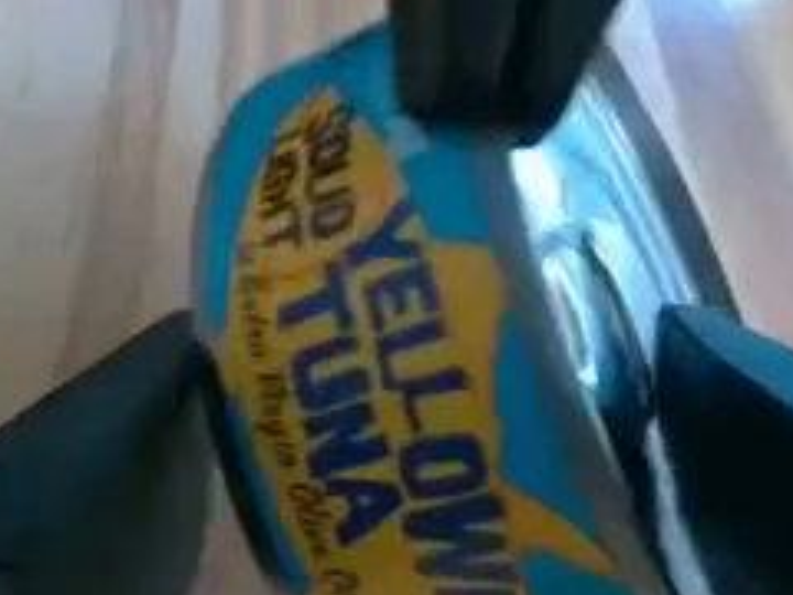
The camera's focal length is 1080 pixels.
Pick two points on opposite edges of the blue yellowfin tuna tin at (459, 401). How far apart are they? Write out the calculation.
True size ≈ 3.9 cm
Edges: (214, 426), (648, 383)
Size in pixels = √((648 − 214)² + (426 − 383)²) = 436 px
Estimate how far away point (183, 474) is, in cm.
9.0
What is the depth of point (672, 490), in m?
0.10
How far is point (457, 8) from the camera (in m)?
0.08
